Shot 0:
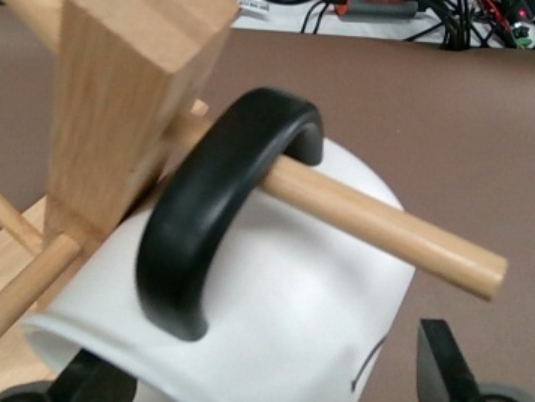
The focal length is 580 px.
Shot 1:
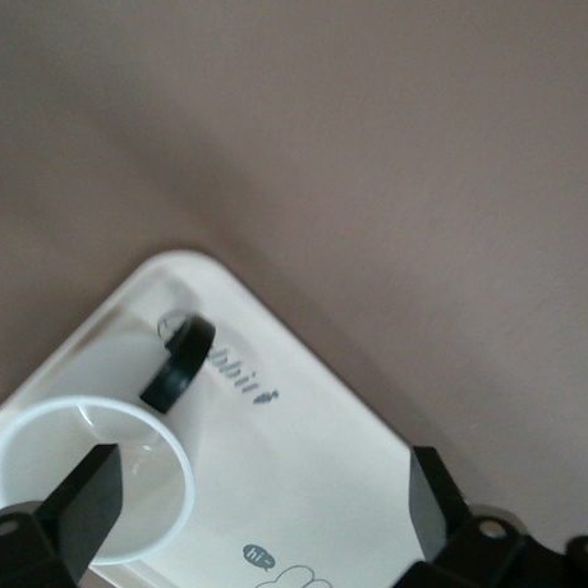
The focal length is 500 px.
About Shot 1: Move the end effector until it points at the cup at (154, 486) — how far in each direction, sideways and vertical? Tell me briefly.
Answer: Adjust 0.070 metres to the left and 0.059 metres down.
